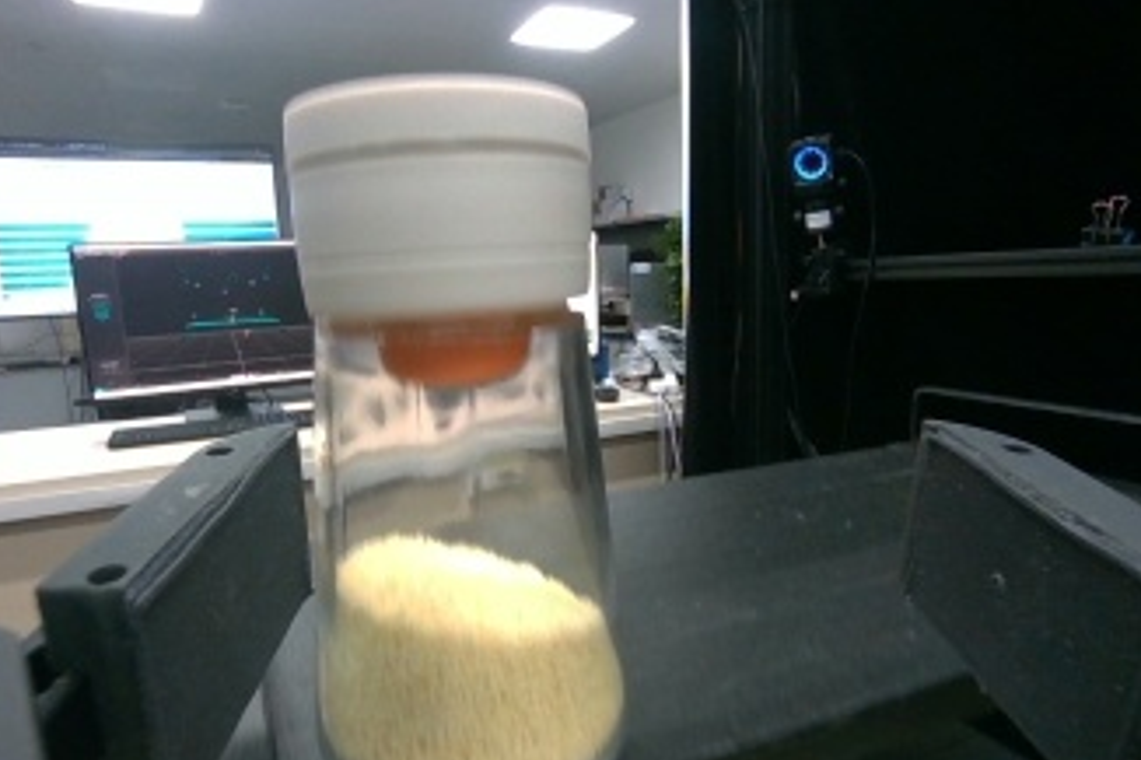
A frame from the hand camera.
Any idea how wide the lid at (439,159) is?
Around 5.1 cm, I'd say.

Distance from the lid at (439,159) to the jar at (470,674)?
Roughly 8.6 cm in a straight line.

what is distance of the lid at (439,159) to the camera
Depth: 11.8 cm.

